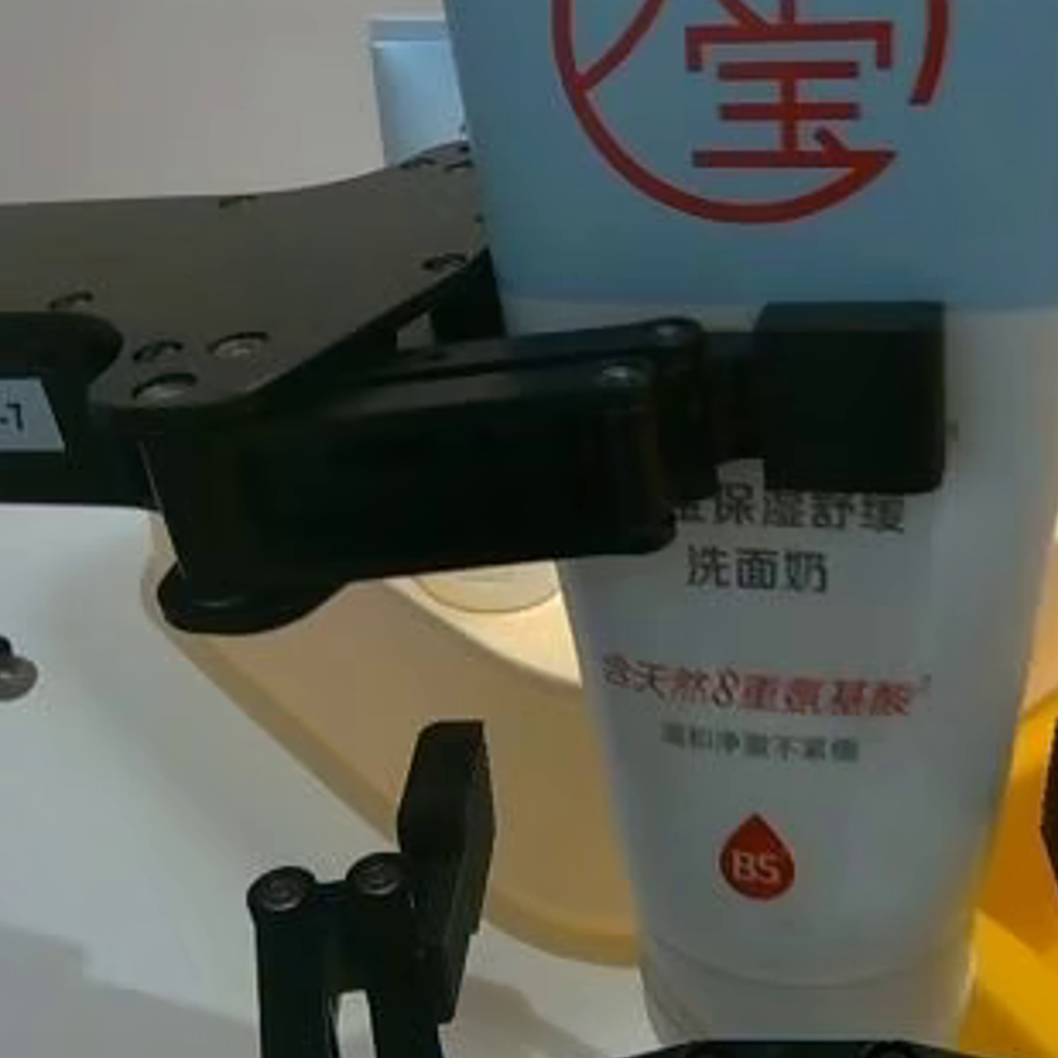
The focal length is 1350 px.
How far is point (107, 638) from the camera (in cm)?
39.5
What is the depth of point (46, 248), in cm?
16.9
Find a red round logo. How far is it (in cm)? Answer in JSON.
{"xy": [796, 70], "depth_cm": 11.8}
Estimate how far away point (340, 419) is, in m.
0.122
